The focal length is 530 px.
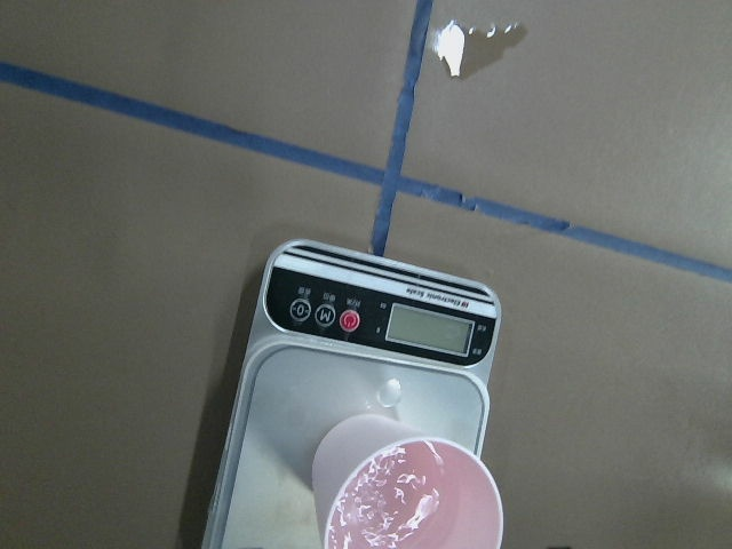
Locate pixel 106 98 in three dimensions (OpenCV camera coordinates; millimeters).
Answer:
(-142, -98, 291)

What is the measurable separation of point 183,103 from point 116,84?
0.036 meters

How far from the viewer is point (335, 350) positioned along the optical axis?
0.958 ft

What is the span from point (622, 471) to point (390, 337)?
211mm

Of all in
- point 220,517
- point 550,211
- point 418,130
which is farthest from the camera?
point 550,211

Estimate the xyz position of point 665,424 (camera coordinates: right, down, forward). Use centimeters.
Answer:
(22.1, 10.9, 39.2)

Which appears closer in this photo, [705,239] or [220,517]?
[220,517]

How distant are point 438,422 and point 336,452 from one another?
7.3 cm

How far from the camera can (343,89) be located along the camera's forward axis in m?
0.325

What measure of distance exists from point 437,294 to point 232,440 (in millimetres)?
142

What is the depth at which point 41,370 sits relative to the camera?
284mm

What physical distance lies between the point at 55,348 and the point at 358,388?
0.165m

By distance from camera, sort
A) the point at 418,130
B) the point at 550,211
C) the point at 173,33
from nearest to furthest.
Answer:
the point at 173,33
the point at 418,130
the point at 550,211

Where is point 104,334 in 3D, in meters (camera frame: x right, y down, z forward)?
(-0.144, 0.031, 0.292)

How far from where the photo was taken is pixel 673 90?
389 millimetres

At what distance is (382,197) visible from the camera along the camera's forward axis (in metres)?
0.333

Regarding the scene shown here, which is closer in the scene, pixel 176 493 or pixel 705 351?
pixel 176 493

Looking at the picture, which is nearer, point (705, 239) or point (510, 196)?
point (510, 196)

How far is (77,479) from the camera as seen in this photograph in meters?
0.289

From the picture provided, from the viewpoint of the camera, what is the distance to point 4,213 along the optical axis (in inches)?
11.00

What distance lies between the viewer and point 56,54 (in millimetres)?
285

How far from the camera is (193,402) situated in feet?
0.999

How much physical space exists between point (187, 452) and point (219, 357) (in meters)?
0.057
